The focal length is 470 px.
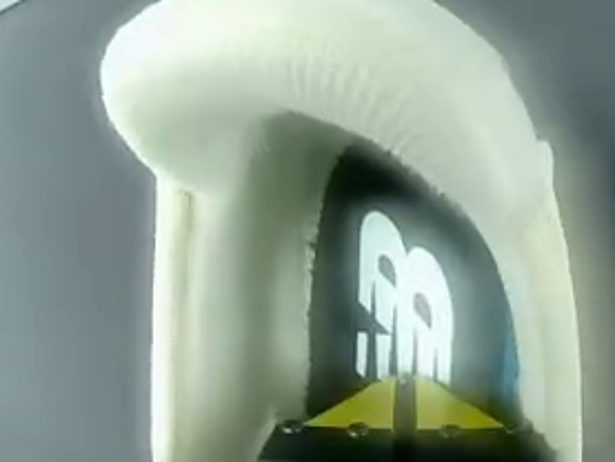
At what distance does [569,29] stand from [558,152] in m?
0.043

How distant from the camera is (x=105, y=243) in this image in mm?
189

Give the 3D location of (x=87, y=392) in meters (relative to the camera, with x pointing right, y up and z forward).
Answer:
(-0.110, -0.077, 0.201)

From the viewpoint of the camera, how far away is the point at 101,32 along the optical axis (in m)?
0.186

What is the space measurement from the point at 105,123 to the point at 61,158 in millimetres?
32

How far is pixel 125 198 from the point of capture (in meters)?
0.183

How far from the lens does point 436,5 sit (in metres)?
0.133

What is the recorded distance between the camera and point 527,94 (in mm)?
134

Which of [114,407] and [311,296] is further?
[114,407]

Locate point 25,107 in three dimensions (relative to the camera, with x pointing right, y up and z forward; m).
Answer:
(-0.148, 0.058, 0.204)

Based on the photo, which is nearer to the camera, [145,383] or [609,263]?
[609,263]

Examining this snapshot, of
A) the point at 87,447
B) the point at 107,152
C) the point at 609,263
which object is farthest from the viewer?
the point at 87,447

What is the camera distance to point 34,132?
0.662 ft

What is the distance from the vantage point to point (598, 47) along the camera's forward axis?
0.125m

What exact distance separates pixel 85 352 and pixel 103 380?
1.5 cm

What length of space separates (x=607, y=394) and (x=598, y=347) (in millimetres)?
19

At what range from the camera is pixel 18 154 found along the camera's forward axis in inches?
8.13
